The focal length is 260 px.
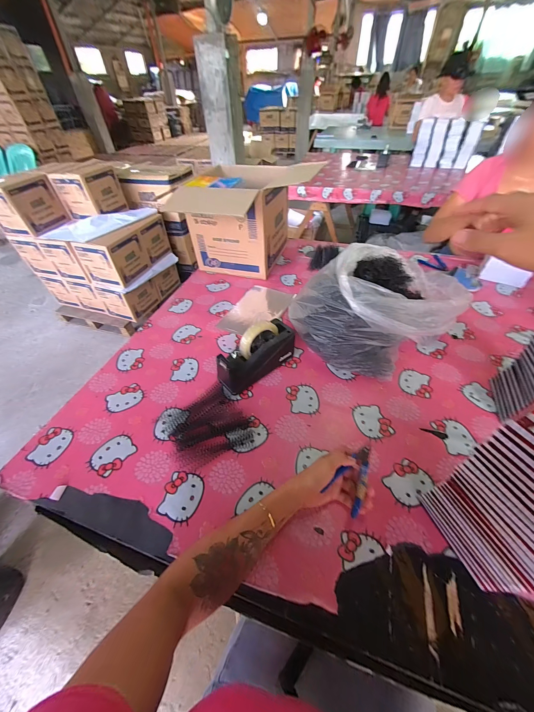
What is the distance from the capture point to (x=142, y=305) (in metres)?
2.207

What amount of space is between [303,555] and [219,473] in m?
0.197

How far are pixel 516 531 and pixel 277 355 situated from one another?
0.485 m

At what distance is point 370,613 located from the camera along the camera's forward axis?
1.200 ft

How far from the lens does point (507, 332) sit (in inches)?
29.78

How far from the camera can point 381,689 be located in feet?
1.427

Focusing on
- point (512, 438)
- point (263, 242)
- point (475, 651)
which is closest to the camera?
point (512, 438)

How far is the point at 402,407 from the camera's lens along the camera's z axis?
59.1cm

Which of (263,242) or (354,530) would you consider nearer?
(354,530)

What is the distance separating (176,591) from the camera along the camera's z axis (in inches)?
13.01

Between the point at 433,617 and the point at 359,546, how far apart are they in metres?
0.117

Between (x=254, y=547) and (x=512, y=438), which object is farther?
(x=254, y=547)

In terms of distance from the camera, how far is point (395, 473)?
1.621 feet

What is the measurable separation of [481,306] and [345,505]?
0.797 m

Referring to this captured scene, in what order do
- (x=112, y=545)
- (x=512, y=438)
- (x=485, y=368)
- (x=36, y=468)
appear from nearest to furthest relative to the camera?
1. (x=512, y=438)
2. (x=112, y=545)
3. (x=36, y=468)
4. (x=485, y=368)

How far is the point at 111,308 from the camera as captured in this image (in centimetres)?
219.6

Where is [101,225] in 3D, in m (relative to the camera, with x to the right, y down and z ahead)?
(-1.255, -0.988, 1.955)

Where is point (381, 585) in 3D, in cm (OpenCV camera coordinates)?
(17.1, 34.4, 38.6)

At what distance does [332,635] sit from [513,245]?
515 mm

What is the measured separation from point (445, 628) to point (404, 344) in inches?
22.75

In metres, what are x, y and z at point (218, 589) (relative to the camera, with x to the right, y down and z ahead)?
(-0.067, 0.319, 0.353)

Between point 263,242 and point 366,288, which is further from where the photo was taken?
point 263,242

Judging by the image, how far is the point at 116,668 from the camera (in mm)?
250
